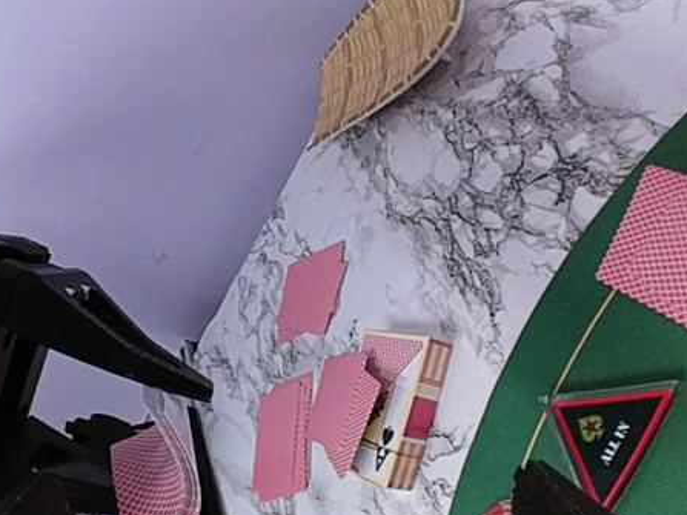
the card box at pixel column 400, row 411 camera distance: 11.5 in
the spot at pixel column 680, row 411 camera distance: 7.2 in
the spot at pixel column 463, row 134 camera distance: 14.5 in
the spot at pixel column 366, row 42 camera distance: 19.9 in
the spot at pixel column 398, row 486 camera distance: 11.2 in
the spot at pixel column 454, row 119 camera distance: 15.0 in
